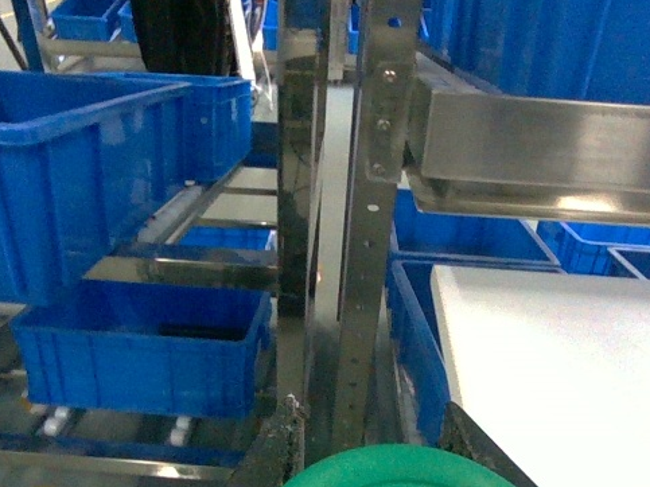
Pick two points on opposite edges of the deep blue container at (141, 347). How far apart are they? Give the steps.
True size ≈ 41.1 cm
Opposite edges: (18, 340), (256, 355)
Size in pixels = sqrt((256 - 18)^2 + (355 - 340)^2) = 238 px
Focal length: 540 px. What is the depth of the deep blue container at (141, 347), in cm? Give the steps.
Distance from the camera = focal length * true size / size in pixels = 540 * 41.1 / 238 = 93.3 cm
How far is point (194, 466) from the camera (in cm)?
90.7
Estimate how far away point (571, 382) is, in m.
0.45
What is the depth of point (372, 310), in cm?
72.3
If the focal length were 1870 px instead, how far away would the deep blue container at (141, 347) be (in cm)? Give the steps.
Distance from the camera = focal length * true size / size in pixels = 1870 * 41.1 / 238 = 322.9 cm
